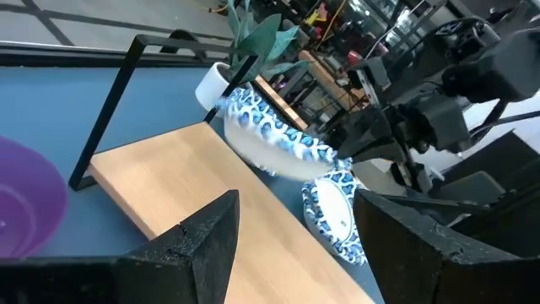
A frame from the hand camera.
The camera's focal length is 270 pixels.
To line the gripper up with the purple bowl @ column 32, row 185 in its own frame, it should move 22.9 cm left and 5.4 cm down.
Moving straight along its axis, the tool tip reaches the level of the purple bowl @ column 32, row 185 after 12.5 cm.
